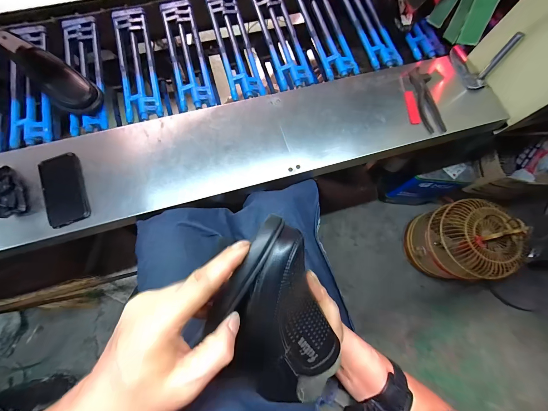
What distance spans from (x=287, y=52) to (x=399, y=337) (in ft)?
4.412

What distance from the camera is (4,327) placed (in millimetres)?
1054

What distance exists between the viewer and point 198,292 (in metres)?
0.162

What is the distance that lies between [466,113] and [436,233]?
612 mm

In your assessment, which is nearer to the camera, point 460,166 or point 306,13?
point 306,13

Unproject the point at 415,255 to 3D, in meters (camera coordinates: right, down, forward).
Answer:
(0.740, 0.260, 1.219)

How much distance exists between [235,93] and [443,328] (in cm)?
146.1

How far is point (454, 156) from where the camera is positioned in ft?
3.235

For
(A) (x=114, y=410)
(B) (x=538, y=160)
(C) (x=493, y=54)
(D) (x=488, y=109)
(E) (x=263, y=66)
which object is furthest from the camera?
(B) (x=538, y=160)

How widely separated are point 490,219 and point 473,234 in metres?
0.086

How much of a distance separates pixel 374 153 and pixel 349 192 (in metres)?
0.818

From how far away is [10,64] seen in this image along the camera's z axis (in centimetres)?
66.1

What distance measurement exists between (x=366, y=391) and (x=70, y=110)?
2.835 feet

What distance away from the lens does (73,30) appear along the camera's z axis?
0.705 m

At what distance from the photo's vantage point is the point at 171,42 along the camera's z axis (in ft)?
2.365

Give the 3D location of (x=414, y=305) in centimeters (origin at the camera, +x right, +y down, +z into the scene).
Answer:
(74.8, 53.2, 123.6)

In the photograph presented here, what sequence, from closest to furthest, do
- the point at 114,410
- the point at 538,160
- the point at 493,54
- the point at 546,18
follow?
the point at 114,410
the point at 546,18
the point at 493,54
the point at 538,160

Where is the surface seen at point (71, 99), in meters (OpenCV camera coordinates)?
(-0.509, -0.267, 0.585)

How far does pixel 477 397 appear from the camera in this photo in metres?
1.155

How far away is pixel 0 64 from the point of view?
669 mm

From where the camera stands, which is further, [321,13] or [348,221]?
[348,221]

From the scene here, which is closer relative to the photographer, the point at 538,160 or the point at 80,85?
the point at 80,85

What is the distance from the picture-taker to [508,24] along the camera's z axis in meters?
0.564
